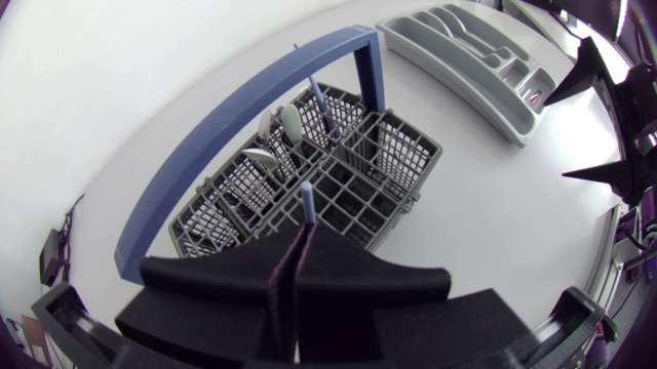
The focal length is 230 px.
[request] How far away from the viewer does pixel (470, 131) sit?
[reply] Maybe 30.5 cm.
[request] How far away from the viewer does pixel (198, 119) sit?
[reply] Maybe 43.6 cm.
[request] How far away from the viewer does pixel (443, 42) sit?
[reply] Maybe 35.9 cm.
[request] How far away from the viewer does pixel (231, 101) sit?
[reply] Maybe 9.6 cm.
